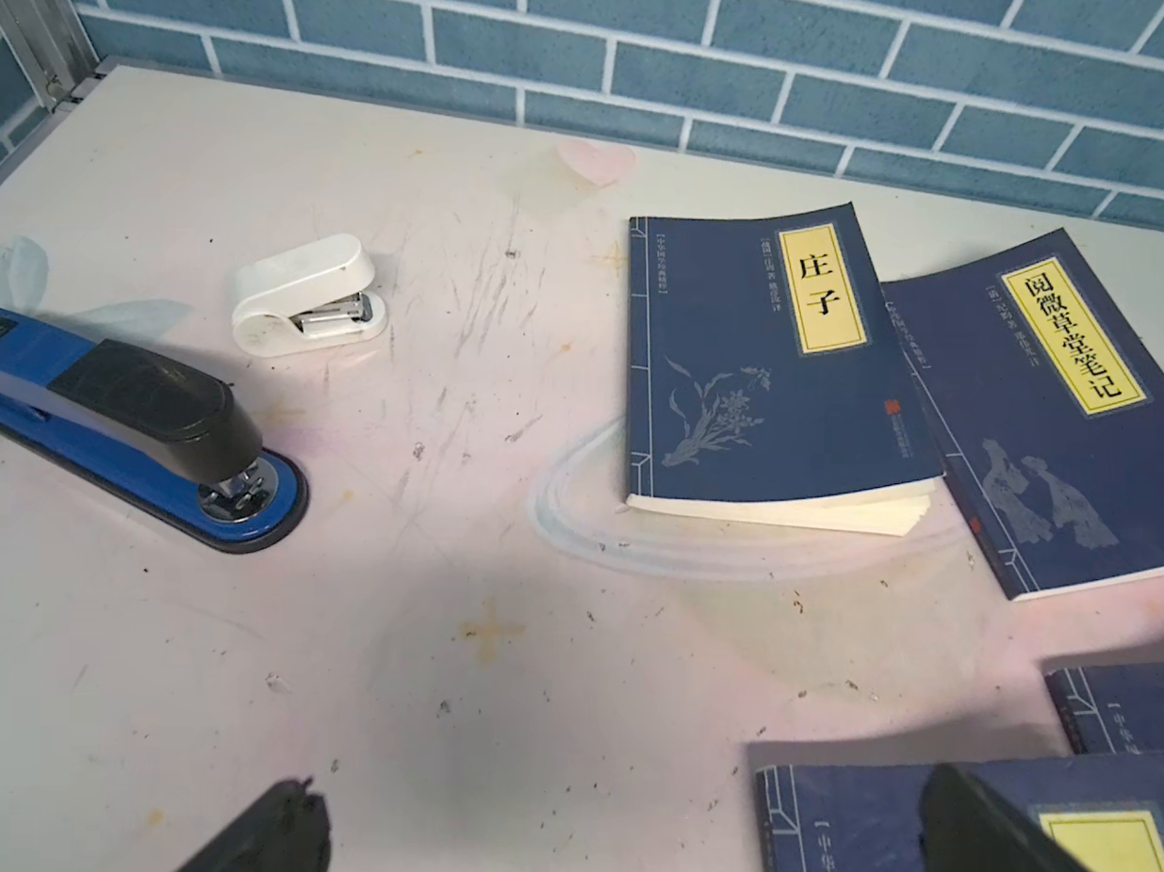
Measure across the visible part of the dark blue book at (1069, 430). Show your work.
True size: about 17.7 cm
Edges: (979, 260), (1147, 575)
Apparent size = sqrt((1147 - 979)^2 + (575 - 260)^2) = 357 px
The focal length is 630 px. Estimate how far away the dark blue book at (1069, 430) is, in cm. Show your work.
Distance = focal length * true size / apparent size = 630 * 17.7 / 357 = 31.2 cm
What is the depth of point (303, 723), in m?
0.213
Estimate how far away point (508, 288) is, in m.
0.340
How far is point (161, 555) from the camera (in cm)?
23.8
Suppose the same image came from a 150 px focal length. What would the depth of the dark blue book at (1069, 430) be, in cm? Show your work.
Distance = focal length * true size / apparent size = 150 * 17.7 / 357 = 7.4 cm
